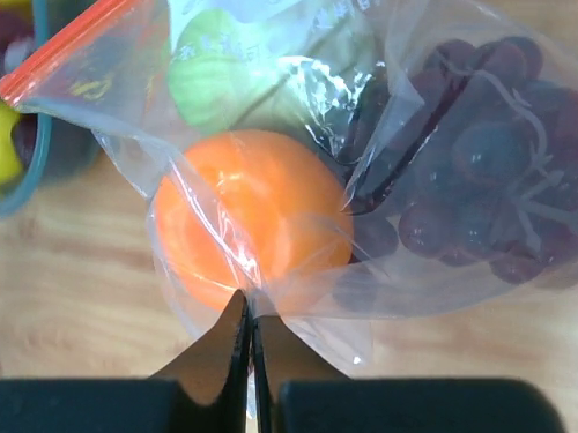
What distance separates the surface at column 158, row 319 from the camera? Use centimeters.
Roughly 33.5 cm.
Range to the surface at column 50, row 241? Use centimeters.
Maybe 38.7 cm.
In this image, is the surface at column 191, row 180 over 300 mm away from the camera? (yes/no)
no
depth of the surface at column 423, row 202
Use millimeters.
Maybe 158 mm.
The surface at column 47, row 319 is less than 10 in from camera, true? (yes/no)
no
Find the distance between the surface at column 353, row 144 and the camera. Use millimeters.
Roughly 164 mm.
